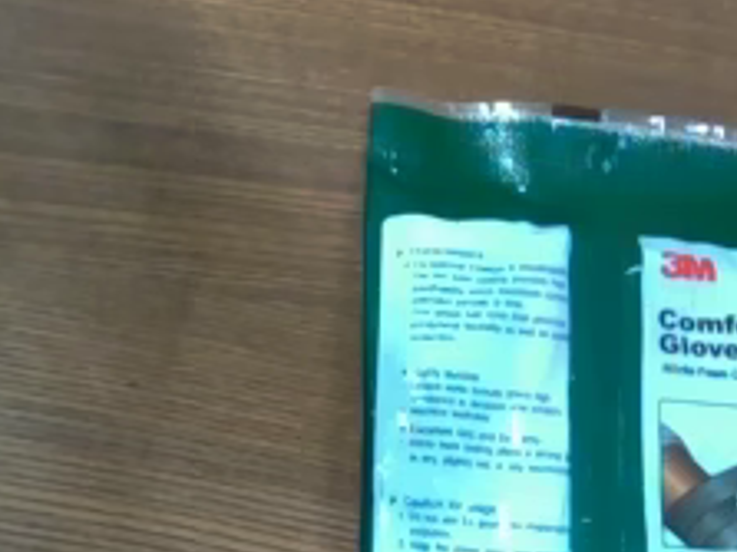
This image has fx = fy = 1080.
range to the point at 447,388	28 cm.
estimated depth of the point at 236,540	27 cm.
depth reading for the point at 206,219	30 cm.
